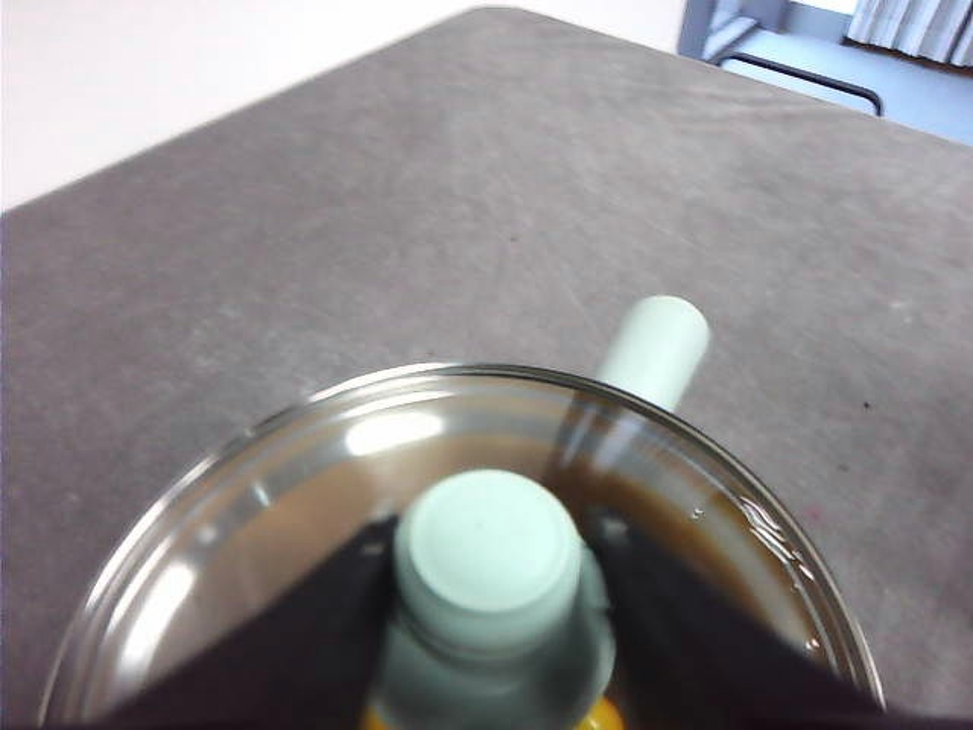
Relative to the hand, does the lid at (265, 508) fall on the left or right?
left
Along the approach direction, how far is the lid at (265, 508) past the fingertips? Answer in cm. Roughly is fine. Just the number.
4
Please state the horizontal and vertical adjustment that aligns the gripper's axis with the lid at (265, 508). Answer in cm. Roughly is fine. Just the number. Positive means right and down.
-6, 2
